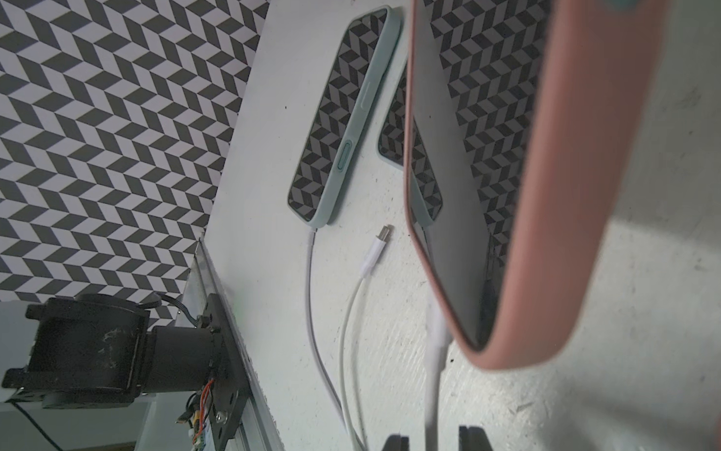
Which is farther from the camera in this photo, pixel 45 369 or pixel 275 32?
pixel 275 32

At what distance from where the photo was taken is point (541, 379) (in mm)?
106

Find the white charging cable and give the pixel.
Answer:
[433, 381]

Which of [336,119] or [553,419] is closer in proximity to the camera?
[553,419]

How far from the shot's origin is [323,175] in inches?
9.52

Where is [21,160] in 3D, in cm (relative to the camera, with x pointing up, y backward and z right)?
(7.6, -48.9, -43.7)

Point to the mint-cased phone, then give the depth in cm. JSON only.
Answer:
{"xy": [348, 117], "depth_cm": 23.9}

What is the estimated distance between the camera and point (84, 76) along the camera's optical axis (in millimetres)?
488

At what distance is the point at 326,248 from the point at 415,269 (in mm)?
92

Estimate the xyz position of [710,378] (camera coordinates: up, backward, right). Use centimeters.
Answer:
(-3.7, -7.2, 9.1)

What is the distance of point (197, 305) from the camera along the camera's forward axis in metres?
0.505

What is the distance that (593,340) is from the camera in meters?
0.096

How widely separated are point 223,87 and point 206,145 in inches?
3.50

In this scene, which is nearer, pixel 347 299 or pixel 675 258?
pixel 675 258

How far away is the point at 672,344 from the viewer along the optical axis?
0.262 ft

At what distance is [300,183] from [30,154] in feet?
1.493

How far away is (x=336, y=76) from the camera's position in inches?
9.80

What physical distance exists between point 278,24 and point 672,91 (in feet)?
1.502

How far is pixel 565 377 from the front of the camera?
0.328 ft

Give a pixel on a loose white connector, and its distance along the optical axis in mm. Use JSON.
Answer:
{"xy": [380, 238], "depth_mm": 189}
